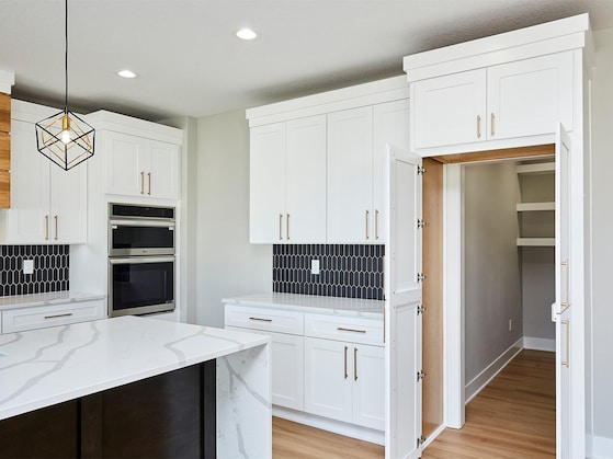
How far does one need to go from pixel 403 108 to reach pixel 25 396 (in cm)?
276

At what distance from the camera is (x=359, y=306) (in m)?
3.50

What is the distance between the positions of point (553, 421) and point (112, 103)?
15.1 ft

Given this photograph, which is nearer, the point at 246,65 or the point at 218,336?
the point at 218,336

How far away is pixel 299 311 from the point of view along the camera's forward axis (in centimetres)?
359

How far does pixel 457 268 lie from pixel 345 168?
1.10 m

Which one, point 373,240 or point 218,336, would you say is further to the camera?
point 373,240

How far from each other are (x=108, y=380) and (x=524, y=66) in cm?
253

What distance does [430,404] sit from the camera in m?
3.35

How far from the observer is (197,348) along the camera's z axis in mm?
2152

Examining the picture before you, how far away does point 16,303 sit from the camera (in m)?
3.61

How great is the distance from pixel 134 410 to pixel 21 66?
281cm

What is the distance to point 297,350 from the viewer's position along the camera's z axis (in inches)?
142

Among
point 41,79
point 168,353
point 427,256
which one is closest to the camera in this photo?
point 168,353

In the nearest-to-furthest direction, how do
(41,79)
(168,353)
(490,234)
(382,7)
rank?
(168,353)
(382,7)
(41,79)
(490,234)

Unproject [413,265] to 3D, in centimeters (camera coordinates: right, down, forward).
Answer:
(66, 22, 298)

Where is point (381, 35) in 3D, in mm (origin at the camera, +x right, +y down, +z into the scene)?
(467, -1215, 3040)

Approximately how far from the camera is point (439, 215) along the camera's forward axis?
347 centimetres

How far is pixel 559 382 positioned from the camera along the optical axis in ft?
7.38

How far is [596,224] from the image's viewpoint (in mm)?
2968

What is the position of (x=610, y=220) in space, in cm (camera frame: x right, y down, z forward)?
(185, -5, 293)

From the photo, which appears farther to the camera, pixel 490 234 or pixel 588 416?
pixel 490 234

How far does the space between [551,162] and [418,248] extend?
3.28 metres
